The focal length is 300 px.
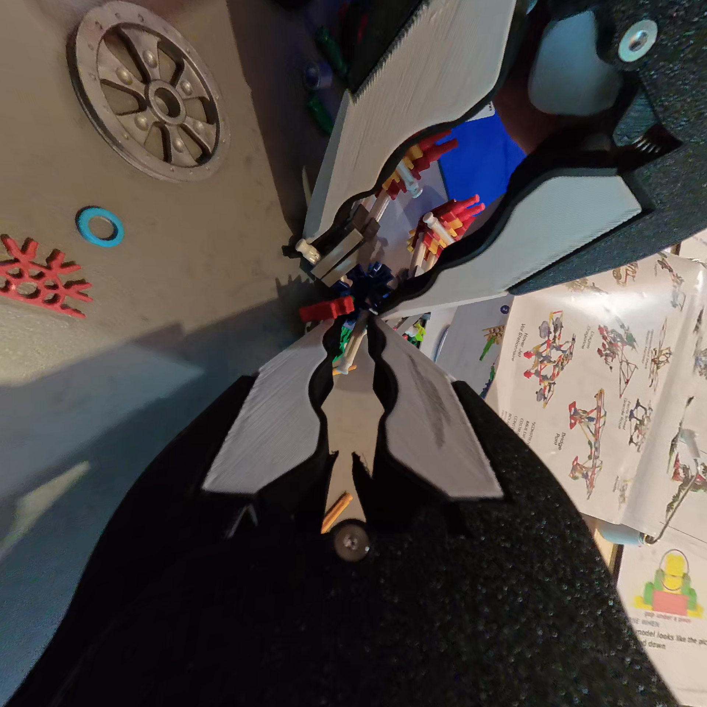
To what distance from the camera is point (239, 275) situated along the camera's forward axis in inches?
4.61

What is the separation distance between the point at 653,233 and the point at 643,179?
16mm

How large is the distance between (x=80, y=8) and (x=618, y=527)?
345 mm

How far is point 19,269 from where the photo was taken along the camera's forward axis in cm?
7.0

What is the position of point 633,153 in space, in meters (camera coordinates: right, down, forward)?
(0.072, -0.051, 0.076)

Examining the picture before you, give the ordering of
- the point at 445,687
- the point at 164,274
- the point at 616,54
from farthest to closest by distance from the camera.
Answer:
the point at 164,274
the point at 616,54
the point at 445,687

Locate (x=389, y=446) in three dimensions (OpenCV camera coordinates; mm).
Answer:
(9, 23, 74)

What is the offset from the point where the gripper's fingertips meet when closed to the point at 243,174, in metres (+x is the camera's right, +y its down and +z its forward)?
(-0.042, -0.052, -0.042)

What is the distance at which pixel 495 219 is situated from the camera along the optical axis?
0.323 feet

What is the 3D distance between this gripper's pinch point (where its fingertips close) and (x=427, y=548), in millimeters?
113

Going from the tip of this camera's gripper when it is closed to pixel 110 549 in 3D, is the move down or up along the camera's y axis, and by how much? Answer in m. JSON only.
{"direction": "down", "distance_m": 0.050}

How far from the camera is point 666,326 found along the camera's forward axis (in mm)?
190

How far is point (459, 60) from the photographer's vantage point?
0.238 ft

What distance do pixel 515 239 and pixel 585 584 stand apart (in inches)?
3.50

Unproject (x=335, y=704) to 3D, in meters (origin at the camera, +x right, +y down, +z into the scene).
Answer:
(-0.002, 0.043, 0.036)

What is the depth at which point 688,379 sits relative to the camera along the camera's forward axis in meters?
0.205

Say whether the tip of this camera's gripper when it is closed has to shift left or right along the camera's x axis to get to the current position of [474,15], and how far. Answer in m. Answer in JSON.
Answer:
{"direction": "right", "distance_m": 0.027}

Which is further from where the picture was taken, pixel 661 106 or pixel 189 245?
pixel 189 245

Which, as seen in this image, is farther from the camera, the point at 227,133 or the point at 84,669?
the point at 227,133

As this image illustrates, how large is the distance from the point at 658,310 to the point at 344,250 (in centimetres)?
20.5

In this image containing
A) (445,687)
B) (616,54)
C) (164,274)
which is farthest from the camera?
(164,274)

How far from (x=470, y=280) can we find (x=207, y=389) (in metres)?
0.109

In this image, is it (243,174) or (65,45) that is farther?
(243,174)

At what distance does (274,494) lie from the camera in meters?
0.064

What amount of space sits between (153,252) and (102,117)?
0.033 metres

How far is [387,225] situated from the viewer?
0.656 ft

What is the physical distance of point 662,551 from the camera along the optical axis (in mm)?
220
